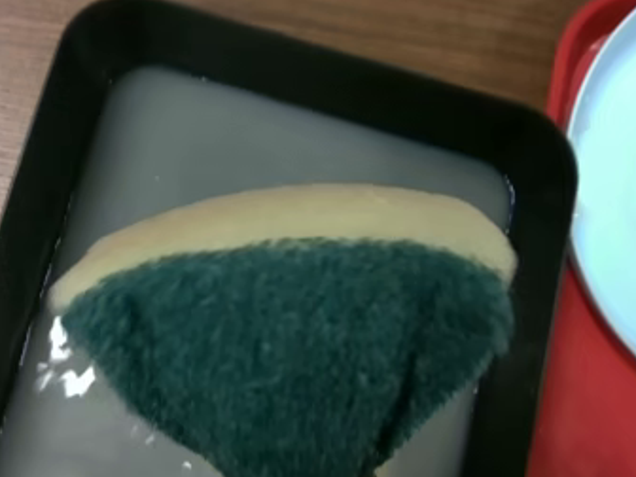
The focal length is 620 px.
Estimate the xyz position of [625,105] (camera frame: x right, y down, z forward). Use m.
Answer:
(0.131, -0.057, 0.265)

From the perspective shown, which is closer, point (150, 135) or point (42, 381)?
point (42, 381)

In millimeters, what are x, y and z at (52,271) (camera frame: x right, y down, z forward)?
(-100, 13, 229)

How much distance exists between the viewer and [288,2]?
26.8 centimetres

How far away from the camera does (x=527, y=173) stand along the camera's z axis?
0.248 metres

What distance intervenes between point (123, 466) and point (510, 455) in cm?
14.0

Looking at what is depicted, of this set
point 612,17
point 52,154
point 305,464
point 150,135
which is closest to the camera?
point 305,464

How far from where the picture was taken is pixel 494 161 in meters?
0.257

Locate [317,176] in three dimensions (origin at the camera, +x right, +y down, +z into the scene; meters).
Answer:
(0.000, -0.025, 0.250)

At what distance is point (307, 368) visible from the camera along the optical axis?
0.068m

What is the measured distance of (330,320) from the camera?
0.068 m

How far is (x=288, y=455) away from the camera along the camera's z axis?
0.069m

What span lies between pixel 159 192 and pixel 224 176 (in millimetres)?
26

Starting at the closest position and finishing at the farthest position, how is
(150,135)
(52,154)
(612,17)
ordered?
(52,154), (150,135), (612,17)

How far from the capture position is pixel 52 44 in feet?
0.824

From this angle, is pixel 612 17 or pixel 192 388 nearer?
pixel 192 388

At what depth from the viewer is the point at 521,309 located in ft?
0.769

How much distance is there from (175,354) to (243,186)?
179 mm

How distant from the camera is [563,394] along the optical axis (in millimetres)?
247

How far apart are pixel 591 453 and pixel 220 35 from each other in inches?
8.53

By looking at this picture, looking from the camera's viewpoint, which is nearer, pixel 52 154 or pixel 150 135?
pixel 52 154

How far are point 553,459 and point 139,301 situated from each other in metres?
0.221
